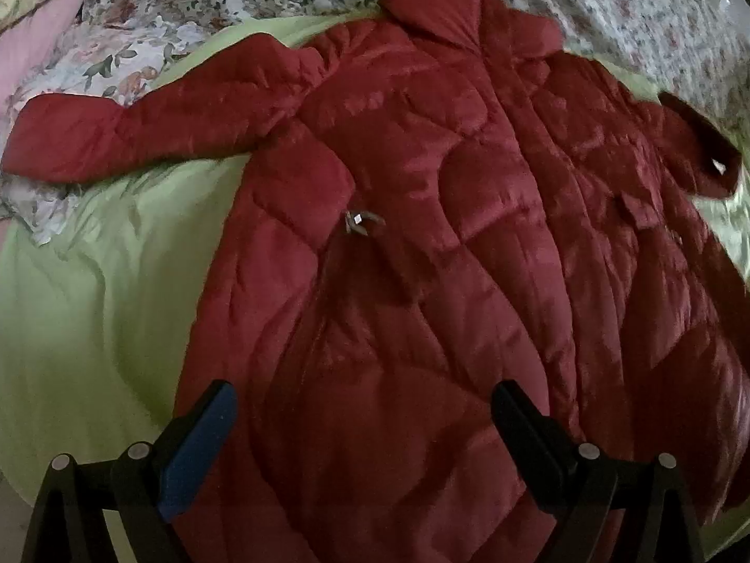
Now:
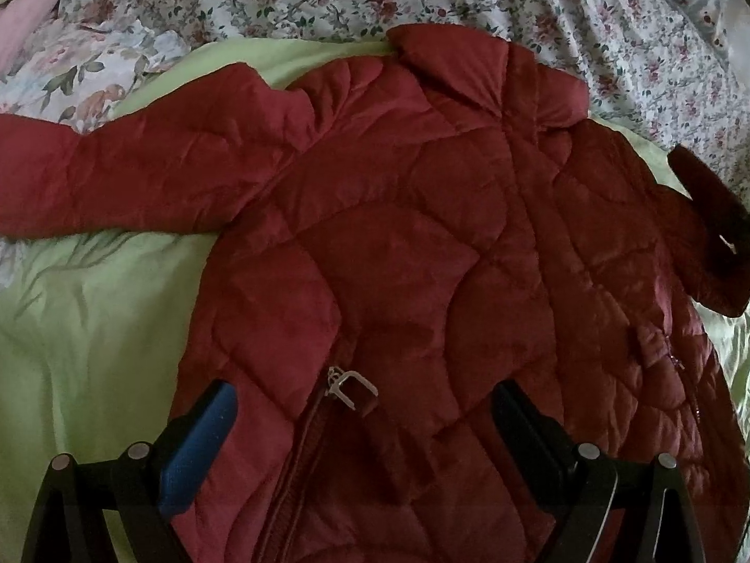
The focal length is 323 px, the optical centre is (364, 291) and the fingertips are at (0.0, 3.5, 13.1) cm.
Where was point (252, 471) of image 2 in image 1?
[281, 288]
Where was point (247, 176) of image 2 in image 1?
[275, 104]
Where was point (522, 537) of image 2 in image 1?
[536, 356]
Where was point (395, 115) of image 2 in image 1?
[388, 55]
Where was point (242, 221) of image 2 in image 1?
[273, 135]
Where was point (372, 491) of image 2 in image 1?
[386, 297]
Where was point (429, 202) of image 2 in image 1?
[419, 106]
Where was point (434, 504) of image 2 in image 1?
[442, 304]
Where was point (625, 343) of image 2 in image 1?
[614, 210]
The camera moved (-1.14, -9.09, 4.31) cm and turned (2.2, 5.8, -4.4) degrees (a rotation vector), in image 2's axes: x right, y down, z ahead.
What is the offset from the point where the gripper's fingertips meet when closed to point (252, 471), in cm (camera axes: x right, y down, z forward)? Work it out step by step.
Same point in image 1: (281, 288)
Lens distortion: too large to triangulate
Depth ≈ 13.7 cm
Right of the camera ≈ -5.6 cm
Down from the camera ≈ 9.1 cm
Offset = (right, down, depth) − fingertips = (-5.6, 9.1, 13.7) − (0.0, 3.5, 13.1) = (-5.6, 5.6, 0.6) cm
Would the fingertips close on that exact spot? no
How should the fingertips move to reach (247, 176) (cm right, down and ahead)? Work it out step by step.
Same point in image 1: (275, 104)
Lens distortion: too large to triangulate
Depth ≈ 21.5 cm
Right of the camera ≈ -8.5 cm
Down from the camera ≈ -8.4 cm
Offset = (right, down, depth) − fingertips = (-8.5, -8.4, 21.5) − (0.0, 3.5, 13.1) = (-8.5, -11.9, 8.4) cm
Would the fingertips close on that exact spot? no
